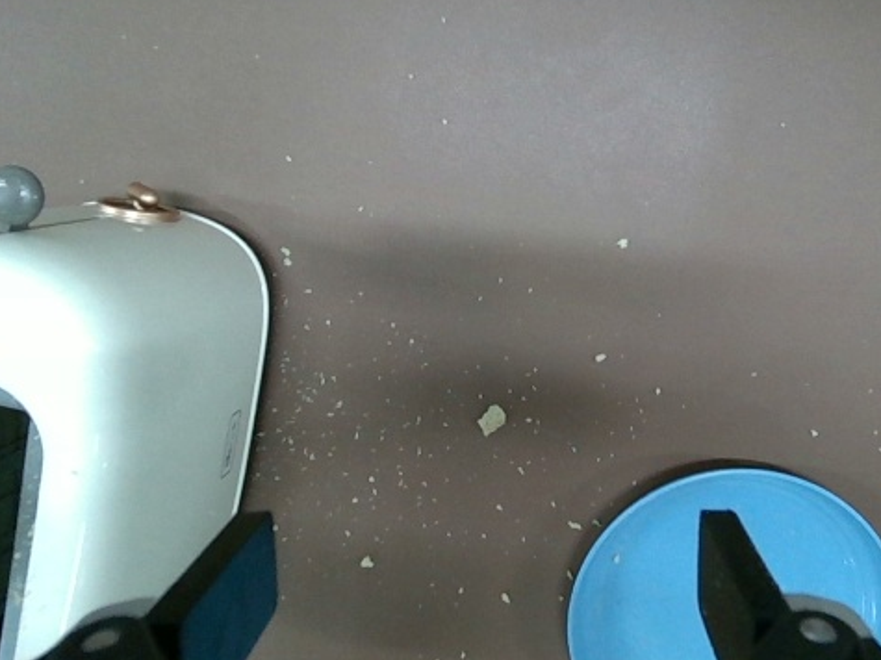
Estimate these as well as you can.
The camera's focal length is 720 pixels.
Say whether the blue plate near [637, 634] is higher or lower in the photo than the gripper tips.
Lower.

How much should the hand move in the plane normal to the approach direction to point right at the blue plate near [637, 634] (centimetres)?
7 centimetres to the right, 20 centimetres down.

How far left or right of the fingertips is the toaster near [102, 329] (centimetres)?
16 centimetres to the left.

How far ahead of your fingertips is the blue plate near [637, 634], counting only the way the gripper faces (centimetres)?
26 centimetres.

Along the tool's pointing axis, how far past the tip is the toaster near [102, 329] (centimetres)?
11 centimetres.

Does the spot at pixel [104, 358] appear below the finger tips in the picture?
No.

